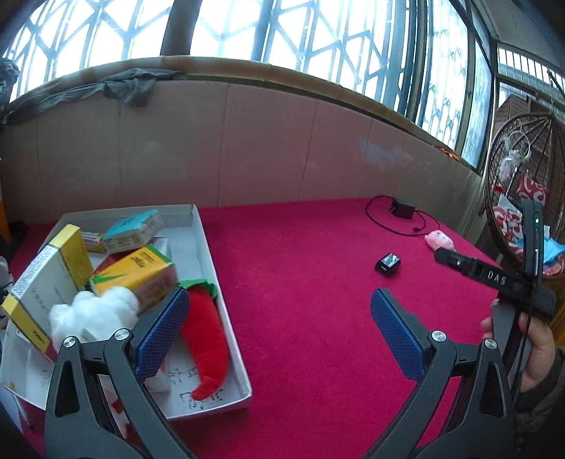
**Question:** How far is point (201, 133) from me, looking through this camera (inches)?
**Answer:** ~13.7 inches

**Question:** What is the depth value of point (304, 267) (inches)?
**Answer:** ~12.5 inches

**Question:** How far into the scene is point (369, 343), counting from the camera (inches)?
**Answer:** ~8.3 inches

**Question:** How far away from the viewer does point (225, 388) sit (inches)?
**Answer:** ~5.8 inches

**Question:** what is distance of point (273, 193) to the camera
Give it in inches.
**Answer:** ~19.2 inches

